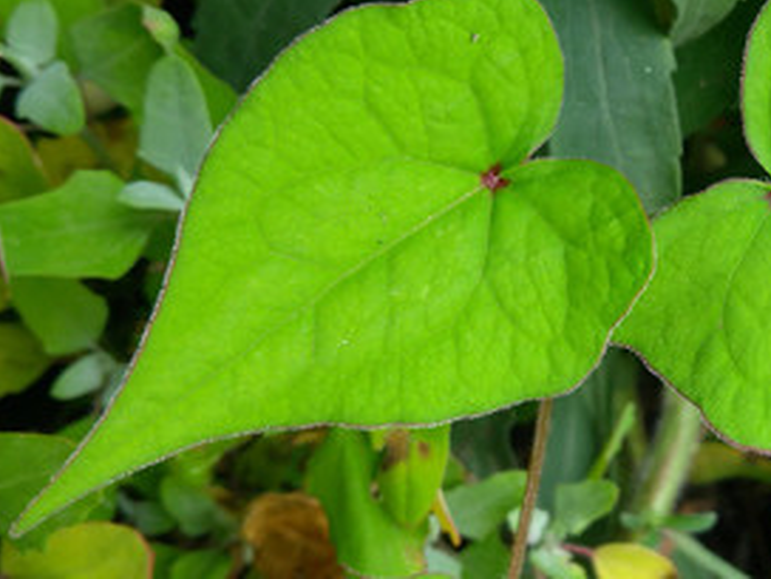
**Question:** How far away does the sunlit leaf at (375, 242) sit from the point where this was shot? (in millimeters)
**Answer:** roughly 224 mm

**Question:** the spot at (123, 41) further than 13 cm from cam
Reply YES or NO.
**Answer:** YES

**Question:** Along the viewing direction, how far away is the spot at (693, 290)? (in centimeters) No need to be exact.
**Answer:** roughly 24 cm

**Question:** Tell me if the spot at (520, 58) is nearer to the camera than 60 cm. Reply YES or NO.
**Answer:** YES

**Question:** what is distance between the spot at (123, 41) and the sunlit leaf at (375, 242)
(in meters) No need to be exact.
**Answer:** roughly 0.09 m

